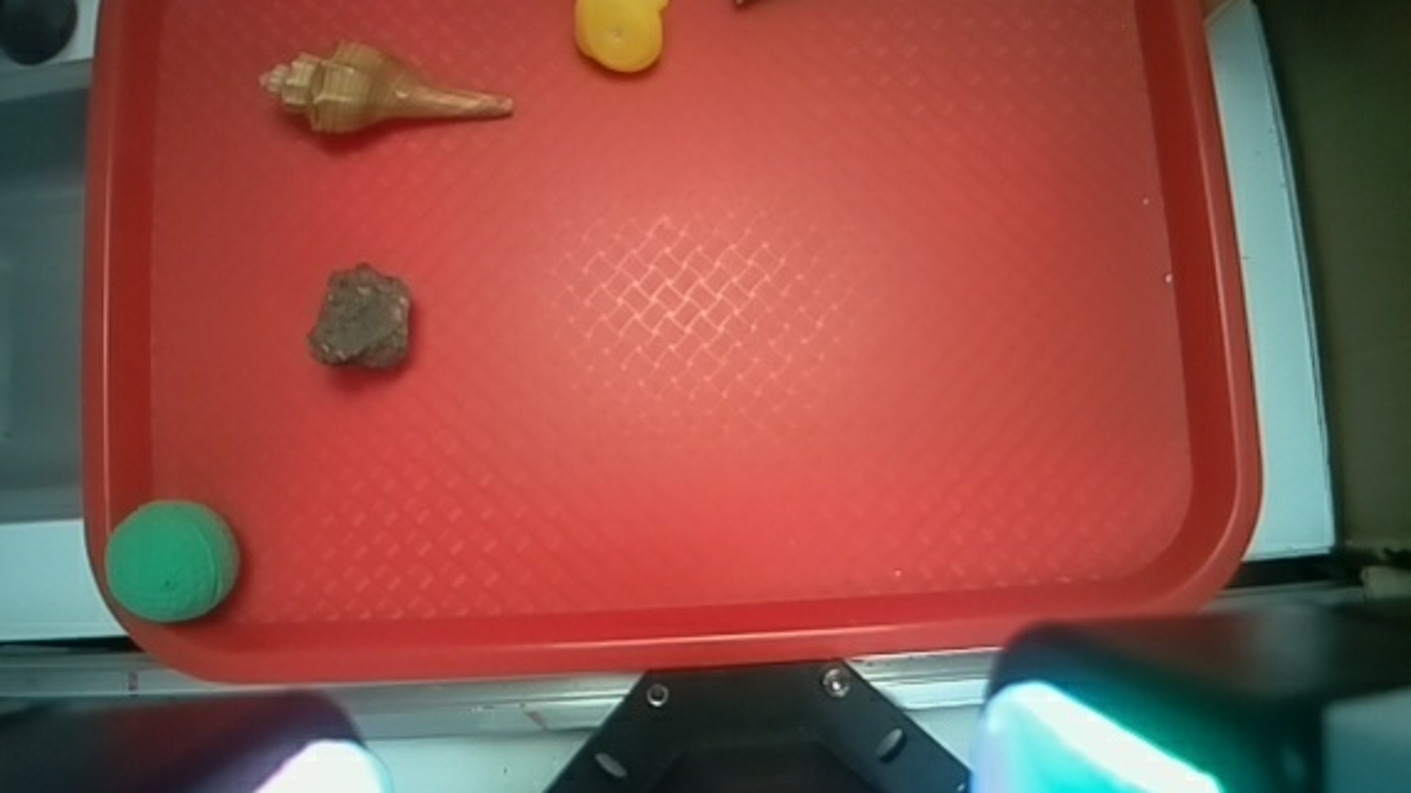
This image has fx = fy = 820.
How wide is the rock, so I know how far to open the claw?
around 3.1 cm
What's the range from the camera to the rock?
around 27.0 cm
